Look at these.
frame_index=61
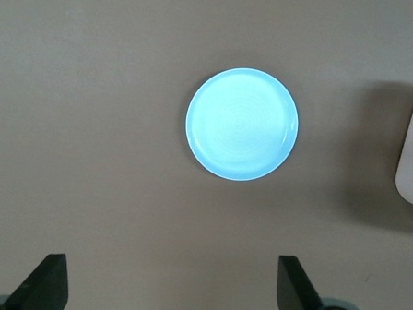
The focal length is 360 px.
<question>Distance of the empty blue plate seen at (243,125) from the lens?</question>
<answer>0.602 meters.</answer>
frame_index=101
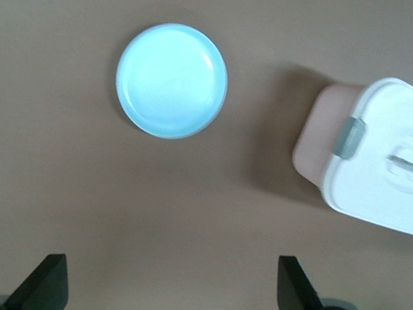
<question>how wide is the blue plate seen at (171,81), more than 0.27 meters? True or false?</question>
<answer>False.</answer>
